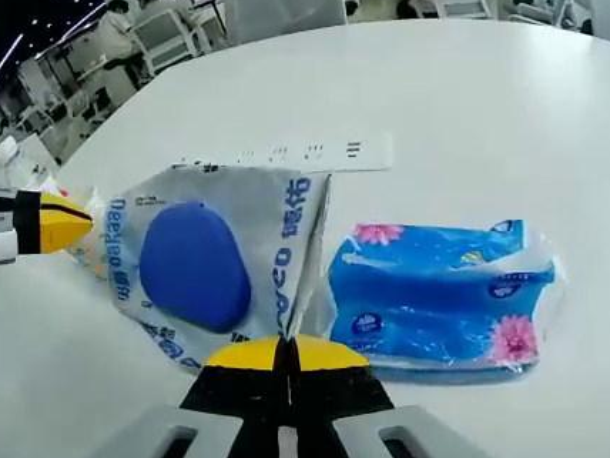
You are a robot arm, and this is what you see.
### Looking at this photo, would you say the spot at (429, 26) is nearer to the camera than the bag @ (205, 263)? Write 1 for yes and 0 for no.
0

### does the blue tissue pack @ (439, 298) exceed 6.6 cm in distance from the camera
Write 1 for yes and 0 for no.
1

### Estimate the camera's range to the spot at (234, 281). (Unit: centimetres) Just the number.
15.0

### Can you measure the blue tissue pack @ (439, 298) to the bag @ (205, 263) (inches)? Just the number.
5.3

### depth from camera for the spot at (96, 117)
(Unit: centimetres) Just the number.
312.7

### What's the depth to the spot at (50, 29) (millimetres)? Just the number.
2820

